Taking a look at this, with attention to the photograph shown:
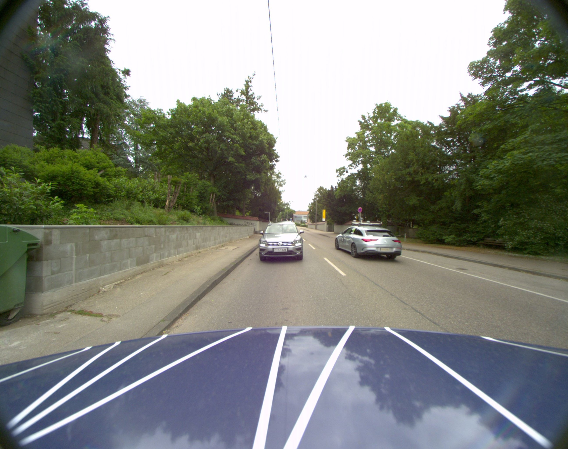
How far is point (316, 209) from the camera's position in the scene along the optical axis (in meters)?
54.7

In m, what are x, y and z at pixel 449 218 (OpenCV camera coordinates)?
(12.48, -0.65, 15.10)

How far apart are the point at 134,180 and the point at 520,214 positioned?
67.2 feet

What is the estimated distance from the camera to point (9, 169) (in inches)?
186

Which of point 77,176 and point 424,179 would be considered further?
point 424,179

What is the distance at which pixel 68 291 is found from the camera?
3.59m

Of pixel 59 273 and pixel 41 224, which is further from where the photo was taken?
pixel 41 224

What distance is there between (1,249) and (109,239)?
176 centimetres

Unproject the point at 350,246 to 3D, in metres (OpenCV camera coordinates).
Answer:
(3.02, 0.94, 9.21)

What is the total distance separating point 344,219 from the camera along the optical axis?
2866 cm

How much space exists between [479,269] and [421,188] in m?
10.2

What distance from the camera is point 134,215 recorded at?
825 centimetres

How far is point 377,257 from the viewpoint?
689 centimetres

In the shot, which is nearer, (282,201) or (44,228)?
(44,228)

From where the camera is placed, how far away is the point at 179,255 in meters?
7.32

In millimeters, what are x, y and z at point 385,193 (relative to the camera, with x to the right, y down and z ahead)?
(8147, -2722, 16137)

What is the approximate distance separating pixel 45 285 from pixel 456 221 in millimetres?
19869

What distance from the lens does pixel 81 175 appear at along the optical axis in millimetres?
5448

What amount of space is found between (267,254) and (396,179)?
1509cm

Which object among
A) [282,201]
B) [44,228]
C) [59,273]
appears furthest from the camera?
[282,201]

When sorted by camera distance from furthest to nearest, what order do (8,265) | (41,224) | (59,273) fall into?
(41,224) → (59,273) → (8,265)

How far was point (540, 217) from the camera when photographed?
9.49 m

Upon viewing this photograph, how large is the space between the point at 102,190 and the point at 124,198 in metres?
3.74
